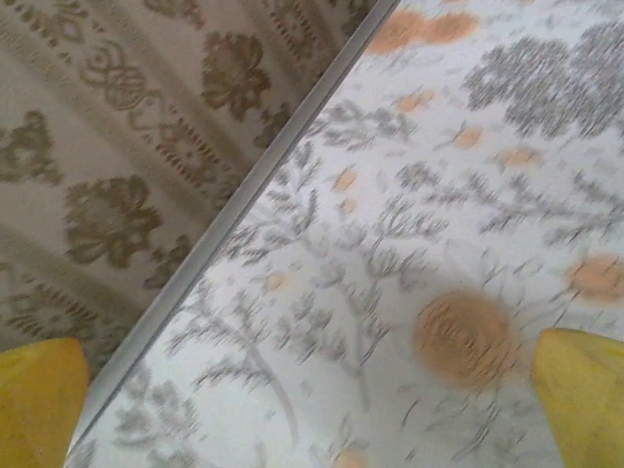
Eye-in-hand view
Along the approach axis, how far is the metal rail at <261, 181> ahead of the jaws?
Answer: 0.202 m more.
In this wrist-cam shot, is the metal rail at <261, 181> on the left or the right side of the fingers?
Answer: Left, I think.
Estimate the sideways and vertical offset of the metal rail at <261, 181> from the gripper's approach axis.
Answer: Move 0.028 m to the left and 0.051 m down.
